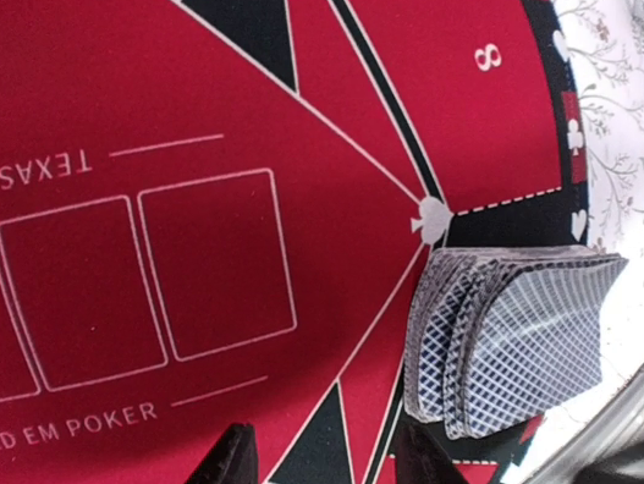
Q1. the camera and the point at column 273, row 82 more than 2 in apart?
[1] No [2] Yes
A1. 2

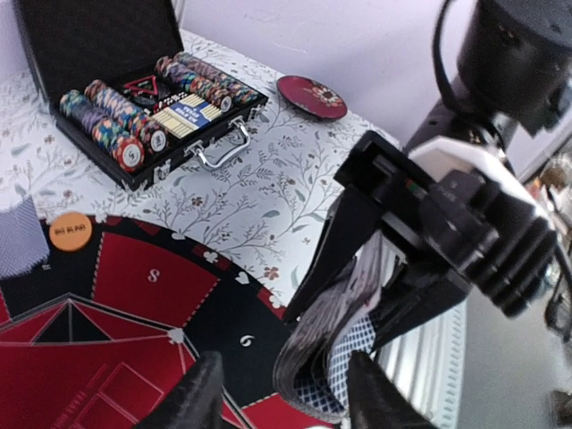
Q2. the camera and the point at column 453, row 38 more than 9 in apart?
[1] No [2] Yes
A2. 2

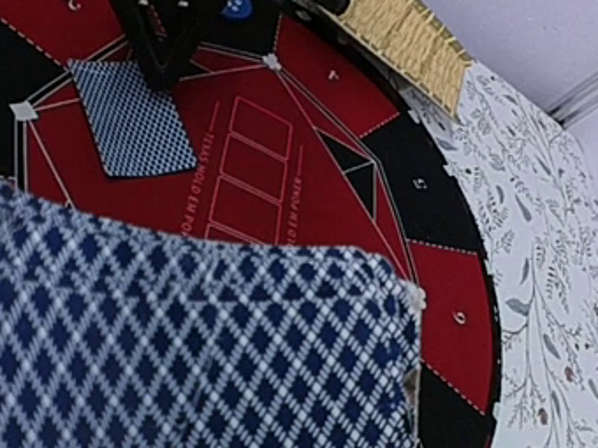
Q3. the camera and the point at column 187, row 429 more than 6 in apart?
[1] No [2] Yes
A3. 1

